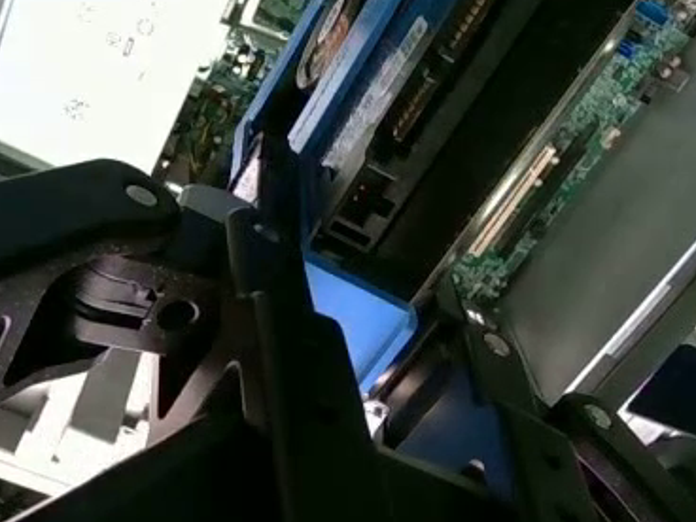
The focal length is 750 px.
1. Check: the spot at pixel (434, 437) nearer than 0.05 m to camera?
no
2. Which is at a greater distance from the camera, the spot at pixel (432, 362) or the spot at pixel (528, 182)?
The spot at pixel (528, 182) sits farther back.
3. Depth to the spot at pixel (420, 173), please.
About 0.131 m.
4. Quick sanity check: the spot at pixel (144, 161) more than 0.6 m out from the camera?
no
